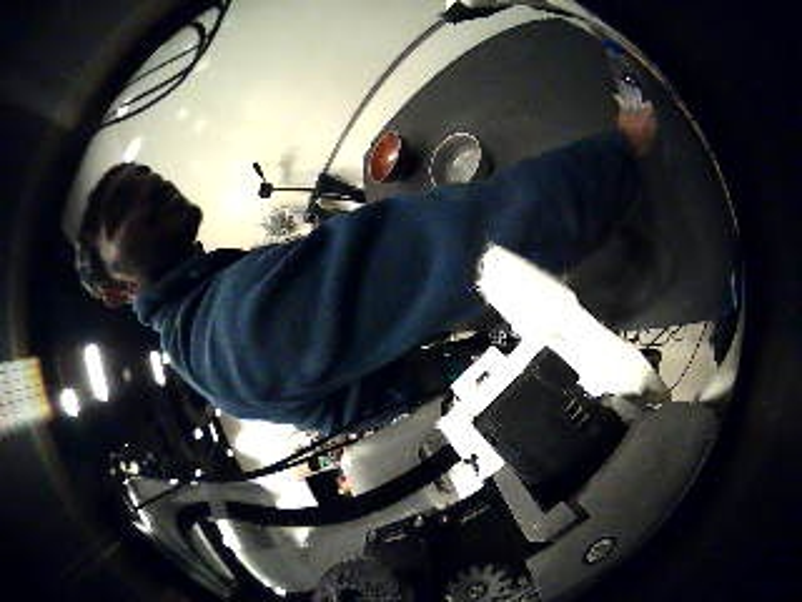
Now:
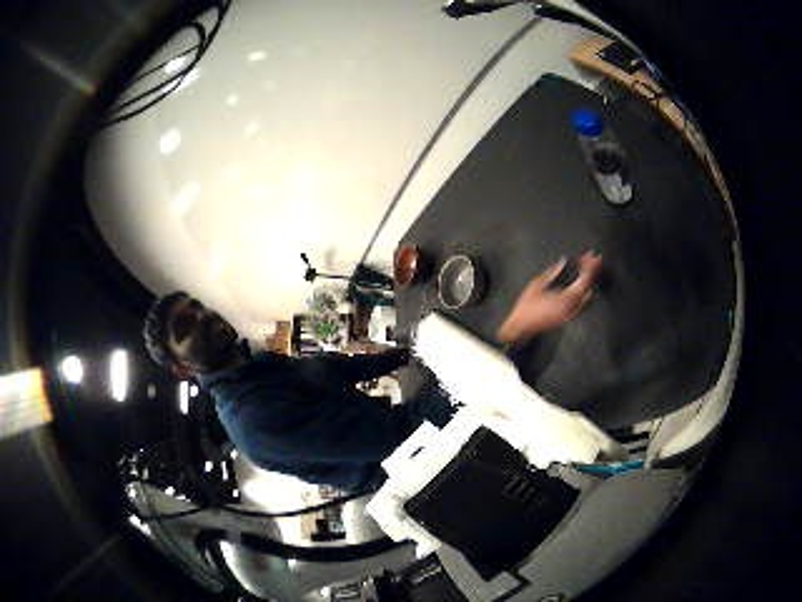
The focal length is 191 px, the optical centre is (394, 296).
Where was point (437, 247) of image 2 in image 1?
[420, 141]
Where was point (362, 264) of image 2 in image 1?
[324, 175]
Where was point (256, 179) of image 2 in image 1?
[211, 86]
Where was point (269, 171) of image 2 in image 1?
[226, 74]
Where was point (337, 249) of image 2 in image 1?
[296, 157]
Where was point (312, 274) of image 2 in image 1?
[267, 190]
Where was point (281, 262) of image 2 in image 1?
[232, 181]
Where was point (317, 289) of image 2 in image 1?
[273, 210]
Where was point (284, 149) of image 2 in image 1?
out of view
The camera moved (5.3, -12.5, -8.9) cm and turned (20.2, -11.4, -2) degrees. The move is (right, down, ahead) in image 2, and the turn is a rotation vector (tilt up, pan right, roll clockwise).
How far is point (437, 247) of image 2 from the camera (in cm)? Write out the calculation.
In image 1: (420, 141)
Lens distortion: too large to triangulate
Depth by eye ≈ 71.2 cm
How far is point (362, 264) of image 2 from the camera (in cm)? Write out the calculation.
In image 1: (324, 175)
Lens distortion: too large to triangulate
Depth by eye ≈ 130.8 cm
